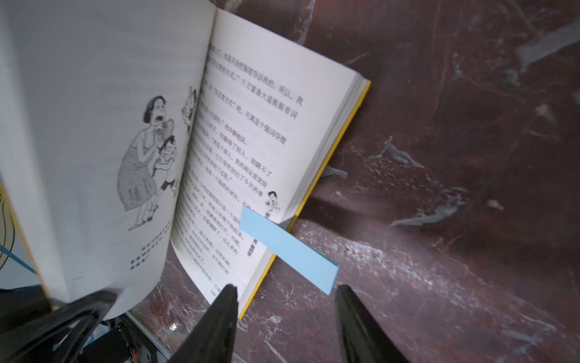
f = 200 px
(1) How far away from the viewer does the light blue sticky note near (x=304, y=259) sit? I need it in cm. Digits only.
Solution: 12.3
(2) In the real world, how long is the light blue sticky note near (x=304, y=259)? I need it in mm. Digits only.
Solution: 73
